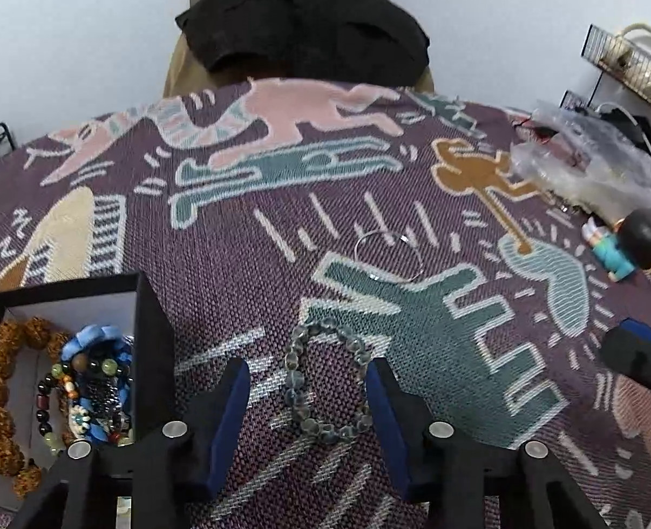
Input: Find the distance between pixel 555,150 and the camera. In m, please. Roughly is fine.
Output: 0.34
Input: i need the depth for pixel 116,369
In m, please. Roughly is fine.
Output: 0.13
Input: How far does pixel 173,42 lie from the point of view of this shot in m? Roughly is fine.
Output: 1.14
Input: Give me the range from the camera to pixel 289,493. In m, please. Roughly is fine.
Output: 0.13
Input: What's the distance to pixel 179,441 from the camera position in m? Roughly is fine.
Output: 0.07
